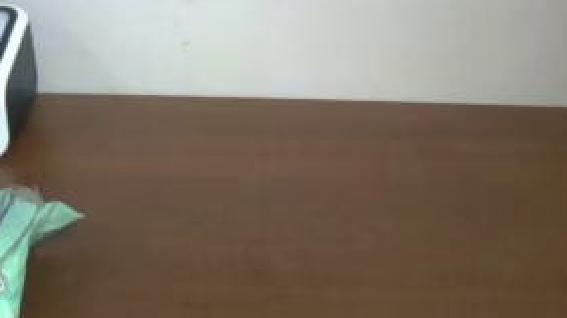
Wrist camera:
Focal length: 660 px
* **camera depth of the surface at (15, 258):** 0.335 meters
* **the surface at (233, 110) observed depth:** 0.605 meters
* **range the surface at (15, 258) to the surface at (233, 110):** 0.300 meters
